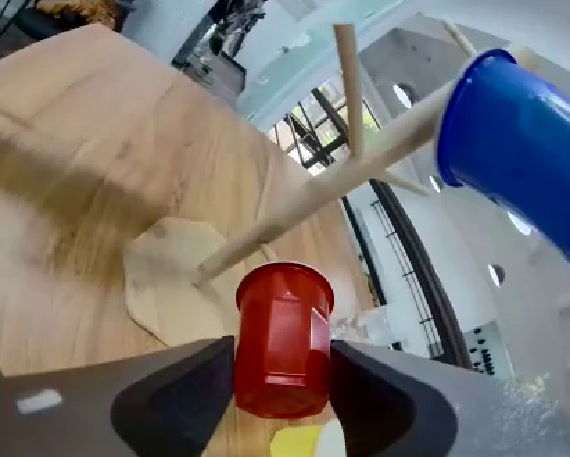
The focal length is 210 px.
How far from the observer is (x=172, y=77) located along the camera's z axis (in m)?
0.395

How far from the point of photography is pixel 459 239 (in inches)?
196.30

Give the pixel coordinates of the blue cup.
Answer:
[544,160]

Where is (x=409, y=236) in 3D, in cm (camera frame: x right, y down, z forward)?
(50.5, 3.0, 77.6)

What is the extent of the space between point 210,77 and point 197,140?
10.174 ft

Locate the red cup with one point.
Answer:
(282, 338)

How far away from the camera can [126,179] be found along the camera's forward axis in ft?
0.704

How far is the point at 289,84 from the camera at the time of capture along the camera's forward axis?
5.363 ft

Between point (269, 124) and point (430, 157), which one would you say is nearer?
point (269, 124)

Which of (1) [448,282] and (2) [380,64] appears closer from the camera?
(2) [380,64]

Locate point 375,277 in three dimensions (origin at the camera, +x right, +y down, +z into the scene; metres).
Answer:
(0.385, 0.204, 0.837)

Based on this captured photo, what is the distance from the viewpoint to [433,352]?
447.0cm

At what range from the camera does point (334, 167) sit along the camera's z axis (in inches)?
4.76

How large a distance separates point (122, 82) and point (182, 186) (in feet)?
0.795

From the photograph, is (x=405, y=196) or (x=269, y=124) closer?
(x=269, y=124)

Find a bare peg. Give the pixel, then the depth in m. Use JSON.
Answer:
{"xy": [307, 203], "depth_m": 0.134}

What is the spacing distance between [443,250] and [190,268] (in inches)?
272.10

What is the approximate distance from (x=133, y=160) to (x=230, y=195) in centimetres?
16.6

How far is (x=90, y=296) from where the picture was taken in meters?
0.136

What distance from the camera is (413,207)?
629.5 centimetres
